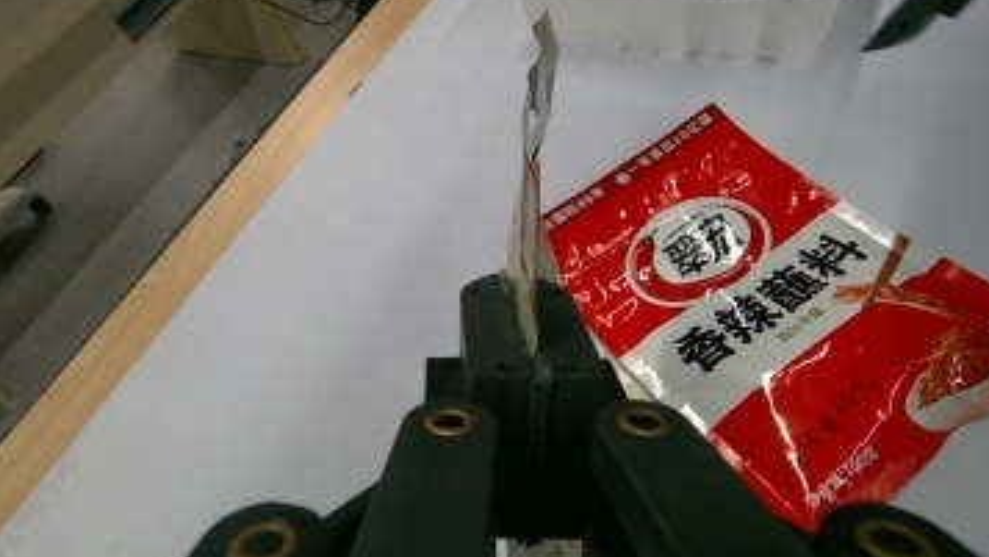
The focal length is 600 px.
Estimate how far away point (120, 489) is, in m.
0.38
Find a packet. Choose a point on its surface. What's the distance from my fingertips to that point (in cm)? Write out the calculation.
Where the fingertips would meet: pixel (500, 330), depth ≈ 11.4 cm
Packet: pixel (826, 342), depth ≈ 28.4 cm
Forward = object depth - fingertip depth = 28.4 - 11.4 = 17.0 cm
Right of the fingertips ≈ 17.0 cm
Down from the fingertips ≈ 1.7 cm
Straight-line distance = sqrt(forward^2 + right^2 + down^2) = sqrt(17.0^2 + 17.0^2 + 1.7^2) = 24.1 cm
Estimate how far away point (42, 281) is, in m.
1.53
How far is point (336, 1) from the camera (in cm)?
180.9
